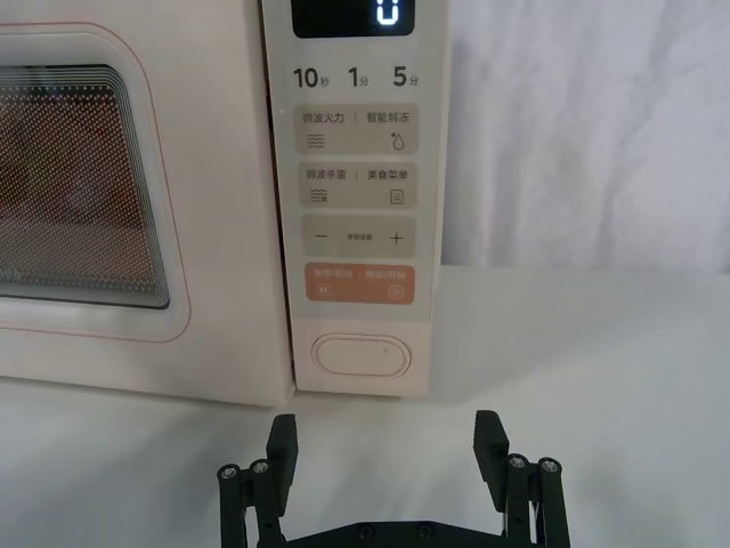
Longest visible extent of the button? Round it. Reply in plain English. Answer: I make the button about 0.06 metres.
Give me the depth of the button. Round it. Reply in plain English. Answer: Its depth is about 0.26 metres.
